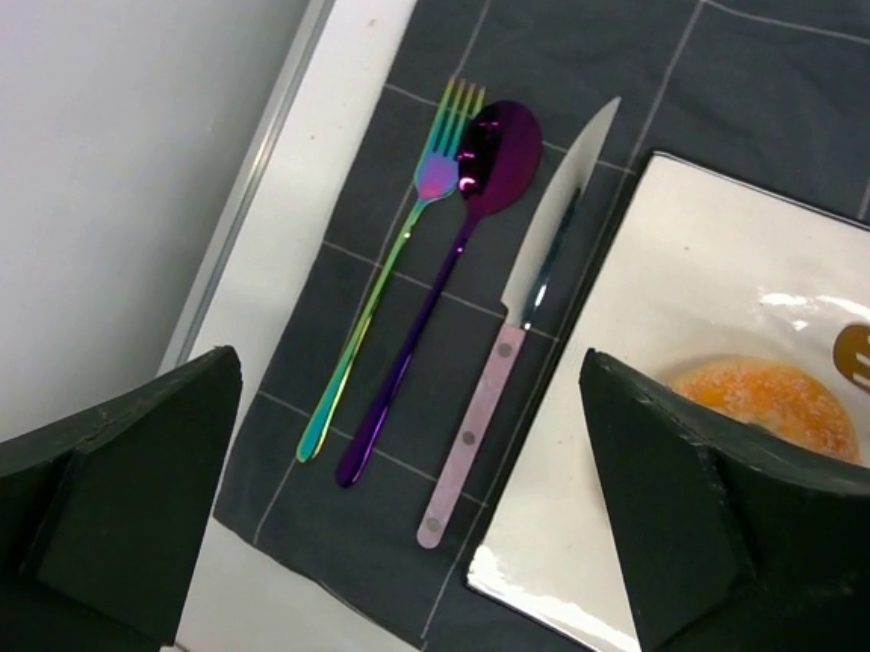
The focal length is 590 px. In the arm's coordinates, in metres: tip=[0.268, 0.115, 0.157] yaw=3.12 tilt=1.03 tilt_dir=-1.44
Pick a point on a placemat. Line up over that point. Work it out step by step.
Placemat: at (757, 65)
Going straight down, the gripper lands at: (492, 366)
Offset right in the image ~ 0.126 m
Offset up in the image ~ 0.135 m
Image right, in the arm's axes = (cos(yaw), sin(yaw)) = (cos(3.12), sin(3.12)) = (-1.000, 0.022)
Image up, in the arm's axes = (-sin(yaw), cos(yaw)) = (-0.022, -1.000)
Move = offset right * image right + offset up * image up = 0.126 * (-1.000, 0.022) + 0.135 * (-0.022, -1.000) = (-0.129, -0.132) m
Goal = tip + move = (0.268, 0.115) + (-0.129, -0.132) = (0.139, -0.017) m
Distance to move = sqrt((-0.129)**2 + (-0.132)**2) = 0.185 m
Lined up before moving (within 0.02 m)? 0.185 >= 0.02, so no
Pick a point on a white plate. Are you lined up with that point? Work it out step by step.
White plate: at (720, 267)
Going straight down, the gripper lands at: (492, 366)
Offset right in the image ~ 0.104 m
Offset up in the image ~ 0.042 m
Image right, in the arm's axes = (cos(yaw), sin(yaw)) = (cos(3.12), sin(3.12)) = (-1.000, 0.022)
Image up, in the arm's axes = (-sin(yaw), cos(yaw)) = (-0.022, -1.000)
Move = offset right * image right + offset up * image up = 0.104 * (-1.000, 0.022) + 0.042 * (-0.022, -1.000) = (-0.105, -0.040) m
Goal = tip + move = (0.268, 0.115) + (-0.105, -0.040) = (0.163, 0.075) m
Distance to move = sqrt((-0.105)**2 + (-0.040)**2) = 0.112 m
Lined up (within 0.02 m)? 0.112 >= 0.02, so no
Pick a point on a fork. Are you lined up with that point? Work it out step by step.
Fork: at (435, 179)
Going straight down, the gripper lands at: (492, 366)
Offset right in the image ~ -0.027 m
Offset up in the image ~ 0.095 m
Image right, in the arm's axes = (cos(yaw), sin(yaw)) = (cos(3.12), sin(3.12)) = (-1.000, 0.022)
Image up, in the arm's axes = (-sin(yaw), cos(yaw)) = (-0.022, -1.000)
Move = offset right * image right + offset up * image up = -0.027 * (-1.000, 0.022) + 0.095 * (-0.022, -1.000) = (0.025, -0.096) m
Goal = tip + move = (0.268, 0.115) + (0.025, -0.096) = (0.293, 0.019) m
Distance to move = sqrt(0.025**2 + (-0.096)**2) = 0.099 m
Lined up (within 0.02 m)? 0.099 >= 0.02, so no
